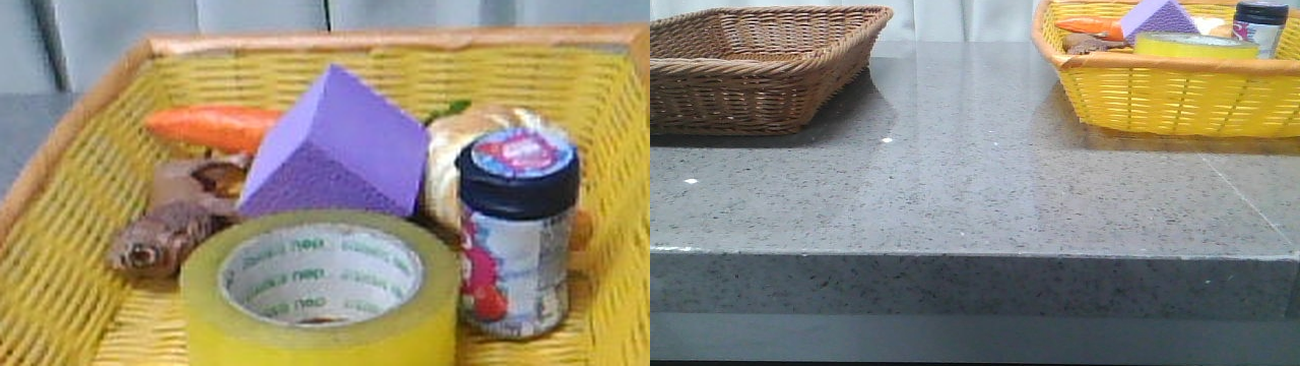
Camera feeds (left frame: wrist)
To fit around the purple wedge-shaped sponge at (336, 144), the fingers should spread 7.9 cm.
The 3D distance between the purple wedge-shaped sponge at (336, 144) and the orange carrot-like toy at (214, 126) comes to 11.3 cm.
